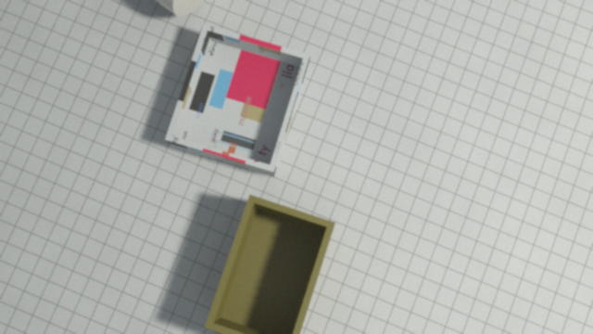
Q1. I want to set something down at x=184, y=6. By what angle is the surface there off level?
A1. 90°.

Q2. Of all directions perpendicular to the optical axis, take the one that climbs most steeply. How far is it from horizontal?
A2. 8°.

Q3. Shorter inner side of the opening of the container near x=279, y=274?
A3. 49 mm.

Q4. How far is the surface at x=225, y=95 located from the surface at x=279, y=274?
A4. 132 mm.

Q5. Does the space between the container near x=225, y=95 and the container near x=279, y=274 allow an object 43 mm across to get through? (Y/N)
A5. N.

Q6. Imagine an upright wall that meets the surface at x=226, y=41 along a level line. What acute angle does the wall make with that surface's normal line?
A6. 88°.

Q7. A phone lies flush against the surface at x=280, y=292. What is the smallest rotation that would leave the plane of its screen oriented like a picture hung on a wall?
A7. 90°.

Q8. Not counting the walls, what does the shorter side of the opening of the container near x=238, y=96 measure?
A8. 69 mm.

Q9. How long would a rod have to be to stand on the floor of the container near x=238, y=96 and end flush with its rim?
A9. 22 mm.

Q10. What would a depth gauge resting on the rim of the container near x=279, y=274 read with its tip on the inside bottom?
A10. 42 mm.

